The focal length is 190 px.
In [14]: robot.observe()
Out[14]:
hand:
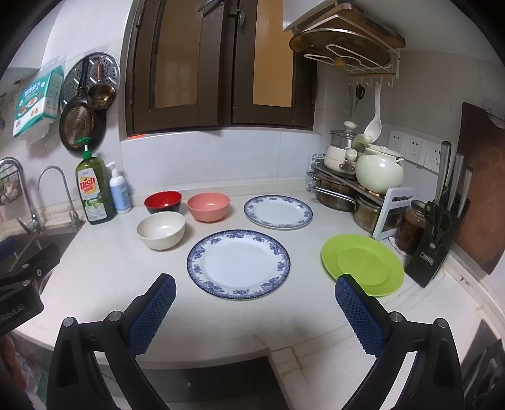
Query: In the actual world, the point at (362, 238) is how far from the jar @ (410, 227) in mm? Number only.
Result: 145
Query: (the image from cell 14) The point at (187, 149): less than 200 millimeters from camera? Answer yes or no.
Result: No.
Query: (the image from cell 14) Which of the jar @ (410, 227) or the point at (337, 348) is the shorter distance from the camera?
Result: point at (337, 348)
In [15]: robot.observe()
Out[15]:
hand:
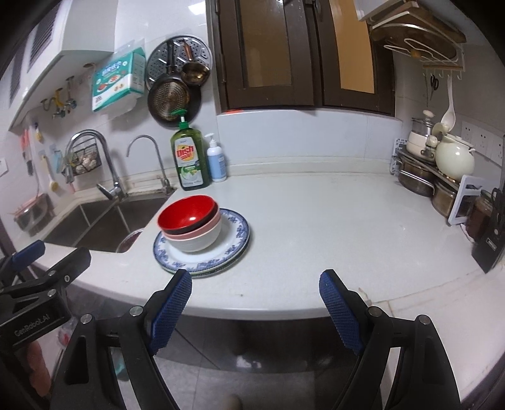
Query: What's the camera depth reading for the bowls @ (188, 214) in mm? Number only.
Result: 393
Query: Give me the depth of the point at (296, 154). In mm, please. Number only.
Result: 680
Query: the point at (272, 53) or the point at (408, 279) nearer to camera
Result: point at (408, 279)
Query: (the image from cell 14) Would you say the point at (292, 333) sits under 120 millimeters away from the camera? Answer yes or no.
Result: No.
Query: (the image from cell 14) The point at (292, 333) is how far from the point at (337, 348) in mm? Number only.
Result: 76
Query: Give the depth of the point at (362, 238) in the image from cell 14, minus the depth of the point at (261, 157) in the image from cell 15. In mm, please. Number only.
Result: -237
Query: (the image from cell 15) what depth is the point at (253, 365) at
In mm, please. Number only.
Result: 550
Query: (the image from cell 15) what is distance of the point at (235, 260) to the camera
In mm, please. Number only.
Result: 346
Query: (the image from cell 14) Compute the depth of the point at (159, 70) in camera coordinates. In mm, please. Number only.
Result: 463
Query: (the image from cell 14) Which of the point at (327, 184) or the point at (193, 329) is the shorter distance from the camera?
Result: point at (193, 329)
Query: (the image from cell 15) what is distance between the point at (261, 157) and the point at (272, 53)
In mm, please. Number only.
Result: 414
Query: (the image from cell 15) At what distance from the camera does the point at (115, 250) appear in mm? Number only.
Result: 446
